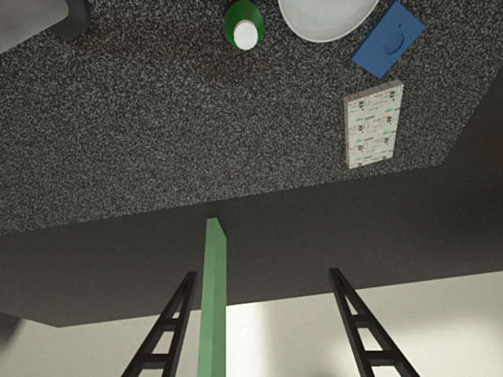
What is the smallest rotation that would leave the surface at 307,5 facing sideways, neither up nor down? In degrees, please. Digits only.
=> 90
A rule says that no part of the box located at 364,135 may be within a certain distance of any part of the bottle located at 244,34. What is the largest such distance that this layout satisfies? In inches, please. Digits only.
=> 10
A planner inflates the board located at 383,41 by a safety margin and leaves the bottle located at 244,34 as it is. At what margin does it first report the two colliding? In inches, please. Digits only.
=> 8
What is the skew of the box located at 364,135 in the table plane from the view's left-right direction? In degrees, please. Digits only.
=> 71
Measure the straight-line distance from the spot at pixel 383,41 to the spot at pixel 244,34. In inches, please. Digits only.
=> 12
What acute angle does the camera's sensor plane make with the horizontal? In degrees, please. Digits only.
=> 48
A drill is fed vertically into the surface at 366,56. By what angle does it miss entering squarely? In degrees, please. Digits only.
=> 0
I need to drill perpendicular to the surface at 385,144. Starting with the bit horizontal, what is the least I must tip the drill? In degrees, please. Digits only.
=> 90
